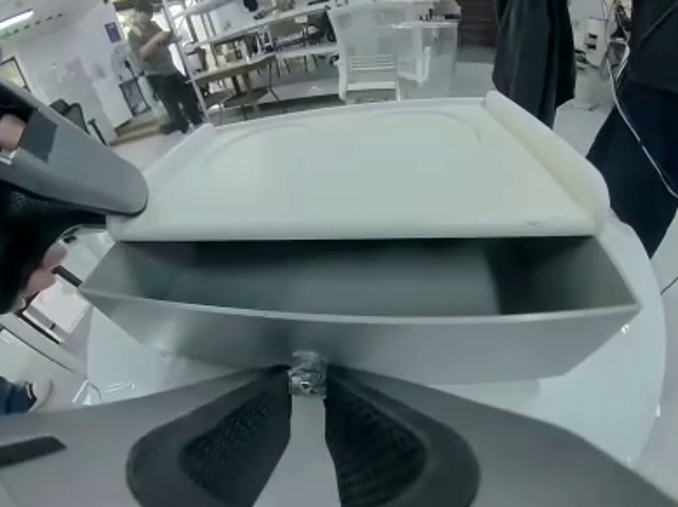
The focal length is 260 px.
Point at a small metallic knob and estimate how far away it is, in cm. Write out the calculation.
Location: (308, 377)
Endpoints: (306, 351), (306, 395)
Size in the image = 395 − 351 = 44 px
True size ≈ 1.8 cm
Distance from the camera = focal length × true size ÷ size in the image = 260 × 1.8 ÷ 44 = 10.6 cm
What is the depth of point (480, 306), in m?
0.13
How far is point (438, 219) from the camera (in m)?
0.09
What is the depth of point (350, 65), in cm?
139.6
